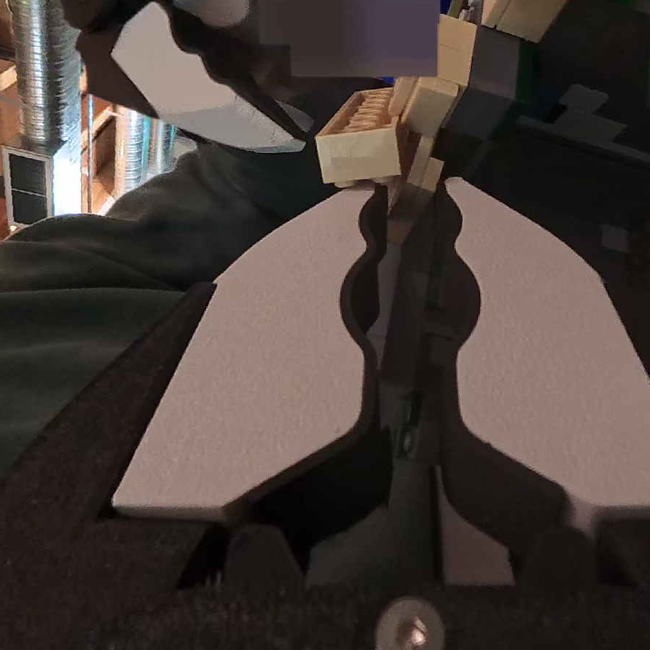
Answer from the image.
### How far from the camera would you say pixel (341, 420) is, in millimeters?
76 millimetres

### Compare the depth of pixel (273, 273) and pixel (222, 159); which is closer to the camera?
pixel (273, 273)

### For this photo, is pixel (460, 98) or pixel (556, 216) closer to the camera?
pixel (460, 98)

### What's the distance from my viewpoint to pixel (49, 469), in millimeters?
76 millimetres

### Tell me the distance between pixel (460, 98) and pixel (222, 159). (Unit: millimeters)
363 millimetres

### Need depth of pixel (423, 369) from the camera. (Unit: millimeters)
149 millimetres

